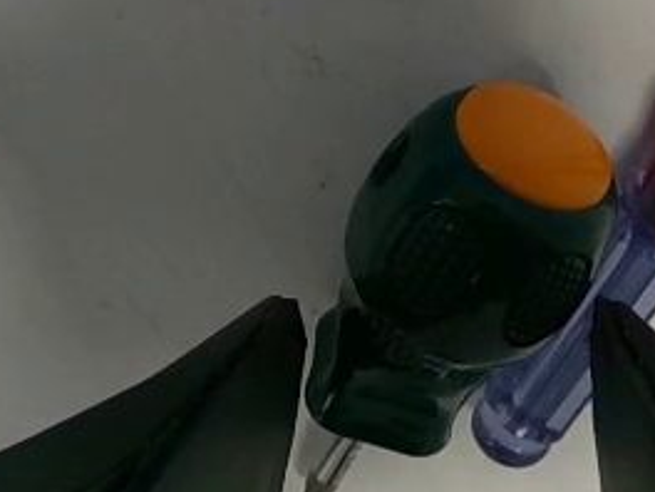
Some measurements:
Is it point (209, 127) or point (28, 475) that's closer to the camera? Point (28, 475).
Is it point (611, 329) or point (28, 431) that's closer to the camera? Point (611, 329).
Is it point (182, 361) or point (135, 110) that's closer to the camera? Point (182, 361).
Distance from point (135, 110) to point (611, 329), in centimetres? 7.6 centimeters.
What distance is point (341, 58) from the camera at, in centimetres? 13.9 centimeters.
